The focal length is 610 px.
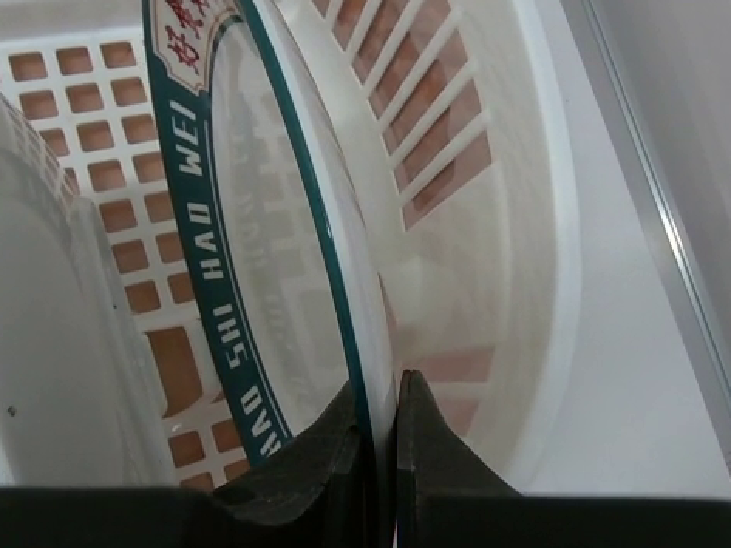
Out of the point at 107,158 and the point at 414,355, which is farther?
the point at 107,158

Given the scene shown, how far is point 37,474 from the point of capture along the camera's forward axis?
0.395 feet

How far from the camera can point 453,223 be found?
0.274 metres

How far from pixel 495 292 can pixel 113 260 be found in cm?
19.4

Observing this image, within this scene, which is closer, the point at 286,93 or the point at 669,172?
the point at 286,93

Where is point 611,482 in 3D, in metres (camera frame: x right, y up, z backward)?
(0.154, -0.131, -0.363)

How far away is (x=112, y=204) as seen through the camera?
0.322 m

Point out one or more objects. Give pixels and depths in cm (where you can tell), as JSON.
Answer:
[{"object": "sunburst plate", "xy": [13, 283], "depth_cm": 13.5}, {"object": "dish rack", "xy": [523, 173], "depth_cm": 22.0}, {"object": "lettered plate", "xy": [275, 236]}]

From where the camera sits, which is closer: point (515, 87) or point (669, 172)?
point (515, 87)

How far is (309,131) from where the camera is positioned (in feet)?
0.352

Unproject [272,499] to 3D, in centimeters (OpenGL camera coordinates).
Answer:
(-1.1, -2.7, -7.3)

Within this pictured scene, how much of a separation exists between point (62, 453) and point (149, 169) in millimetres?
225

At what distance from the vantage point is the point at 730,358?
0.424 meters

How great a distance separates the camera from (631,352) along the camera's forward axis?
15.15 inches

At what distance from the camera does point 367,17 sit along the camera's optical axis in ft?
1.010

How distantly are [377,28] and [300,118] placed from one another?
0.716 feet

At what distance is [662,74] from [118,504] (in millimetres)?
504

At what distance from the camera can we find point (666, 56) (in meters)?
0.444
